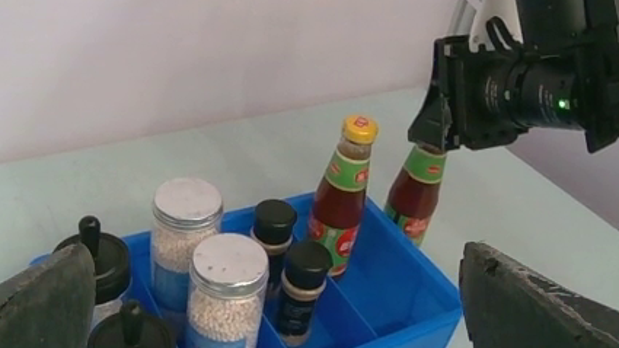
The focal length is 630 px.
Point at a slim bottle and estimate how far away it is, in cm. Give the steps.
Position in the image: (337, 211)
Edge pixels: (318, 189), (364, 200)
Span in pixels = √((364 − 318)² + (200 − 189)²) = 47 px
True span ≈ 4.6 cm
Depth = focal length × true span / span in pixels = 630 × 4.6 / 47 = 61.7 cm
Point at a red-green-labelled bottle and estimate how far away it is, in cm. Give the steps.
Position in the image: (418, 181)
Edge pixels: (392, 185), (437, 200)
Span in pixels = √((437 − 392)² + (200 − 185)²) = 47 px
True span ≈ 4.9 cm
Depth = focal length × true span / span in pixels = 630 × 4.9 / 47 = 65.7 cm
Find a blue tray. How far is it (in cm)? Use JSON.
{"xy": [389, 309], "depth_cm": 64.9}
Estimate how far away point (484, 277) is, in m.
0.131
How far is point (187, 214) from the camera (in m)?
0.498
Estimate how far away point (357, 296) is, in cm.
66.3
